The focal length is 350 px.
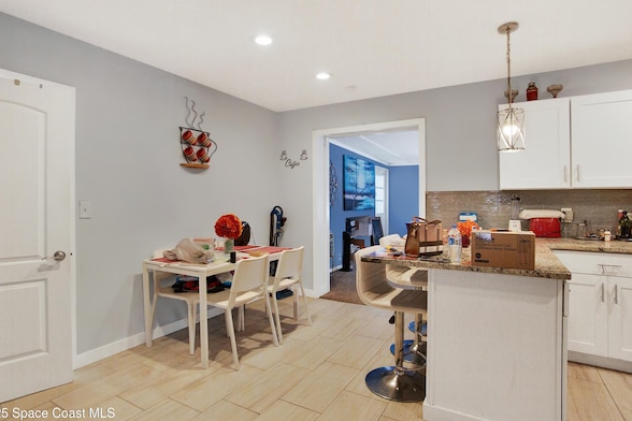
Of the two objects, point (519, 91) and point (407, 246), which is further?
point (519, 91)

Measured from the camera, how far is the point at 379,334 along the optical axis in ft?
10.9

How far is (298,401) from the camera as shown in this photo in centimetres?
224

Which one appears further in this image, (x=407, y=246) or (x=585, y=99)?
(x=585, y=99)

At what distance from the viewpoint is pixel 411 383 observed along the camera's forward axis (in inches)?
93.2

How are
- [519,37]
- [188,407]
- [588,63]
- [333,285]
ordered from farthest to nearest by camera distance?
1. [333,285]
2. [588,63]
3. [519,37]
4. [188,407]

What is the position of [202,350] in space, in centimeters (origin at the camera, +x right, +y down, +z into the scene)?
(-85, 105, 265)

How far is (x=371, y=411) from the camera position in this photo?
6.95 feet

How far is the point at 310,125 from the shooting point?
4.60 m

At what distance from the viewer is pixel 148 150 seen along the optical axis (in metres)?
3.16

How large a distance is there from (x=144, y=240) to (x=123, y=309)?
608 mm

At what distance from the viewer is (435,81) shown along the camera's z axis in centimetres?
358

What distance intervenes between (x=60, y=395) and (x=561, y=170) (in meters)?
4.17

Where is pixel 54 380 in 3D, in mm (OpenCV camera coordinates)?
(-1768, 1150, 2373)

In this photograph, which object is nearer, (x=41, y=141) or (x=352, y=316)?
(x=41, y=141)

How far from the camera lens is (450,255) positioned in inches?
81.8

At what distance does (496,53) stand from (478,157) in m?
1.05

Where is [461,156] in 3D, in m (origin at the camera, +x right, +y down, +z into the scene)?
(1.52, -0.57, 3.68)

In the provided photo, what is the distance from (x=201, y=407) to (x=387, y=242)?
1731 millimetres

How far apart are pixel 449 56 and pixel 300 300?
3.10 metres

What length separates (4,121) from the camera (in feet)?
7.16

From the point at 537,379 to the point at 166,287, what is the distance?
9.51 feet

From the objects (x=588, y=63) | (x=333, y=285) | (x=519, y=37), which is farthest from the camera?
(x=333, y=285)
